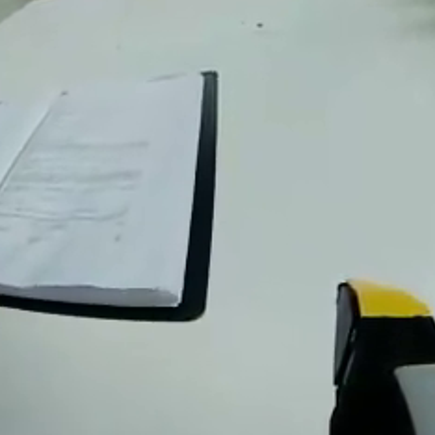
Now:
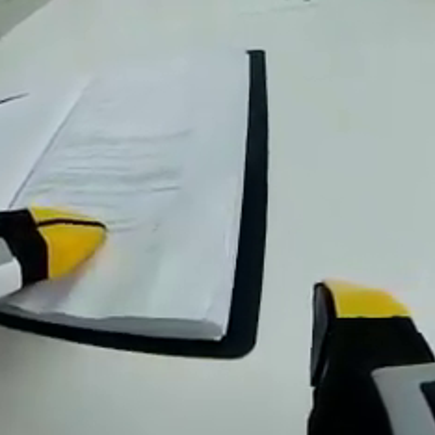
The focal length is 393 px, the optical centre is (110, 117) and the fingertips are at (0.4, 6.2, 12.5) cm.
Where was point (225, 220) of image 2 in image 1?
[178, 212]
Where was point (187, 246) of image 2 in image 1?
[145, 232]
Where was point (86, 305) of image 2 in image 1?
[56, 280]
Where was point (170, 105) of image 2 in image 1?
[131, 117]
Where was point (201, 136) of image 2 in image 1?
[158, 146]
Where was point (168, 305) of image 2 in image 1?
[128, 278]
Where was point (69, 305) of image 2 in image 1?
[40, 281]
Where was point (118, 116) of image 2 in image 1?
[83, 126]
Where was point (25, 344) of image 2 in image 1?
[1, 317]
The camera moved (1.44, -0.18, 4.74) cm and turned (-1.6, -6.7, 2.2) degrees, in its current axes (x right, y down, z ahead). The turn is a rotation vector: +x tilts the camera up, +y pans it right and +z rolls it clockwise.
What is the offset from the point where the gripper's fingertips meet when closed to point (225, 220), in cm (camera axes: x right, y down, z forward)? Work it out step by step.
In image 1: (178, 212)
Lens distortion: small
With the camera's turn undone = (178, 212) rotated by (1.6, 6.7, -2.2) degrees = (229, 199)
Parallax in y = 199 − 220 = -21 px
Pixels from centre = 199 − 117 = 82 px
Depth = (focal length × move down − pixels from centre × move ahead) / parallax = (393 × (-0.18) − 82 × 4.74) / (-21) = (-70.74 − 388.68) / (-21) = -459.42 / (-21) = 21.9 cm
Right of the camera ≈ 6.8 cm
Down from the camera ≈ 6.1 cm
Offset = (right, down, depth) − fingertips = (6.8, 6.1, 21.9) − (0.4, 6.2, 12.5) = (6.4, -0.1, 9.4) cm
Between the fingers? no
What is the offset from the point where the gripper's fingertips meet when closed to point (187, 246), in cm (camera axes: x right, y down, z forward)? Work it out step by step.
In image 1: (145, 232)
Lens distortion: small
With the camera's turn undone = (145, 232) rotated by (1.6, 6.7, -2.2) degrees = (196, 220)
Parallax in y = 220 − 246 = -26 px
Pixels from centre = 220 − 117 = 103 px
Depth = (focal length × move down − pixels from centre × move ahead) / parallax = (393 × (-0.18) − 103 × 4.74) / (-26) = (-70.74 − 488.22) / (-26) = -558.96 / (-26) = 21.5 cm
Right of the camera ≈ 4.4 cm
Down from the camera ≈ 7.5 cm
Offset = (right, down, depth) − fingertips = (4.4, 7.5, 21.5) − (0.4, 6.2, 12.5) = (4.0, 1.3, 9.0) cm
Between the fingers? no
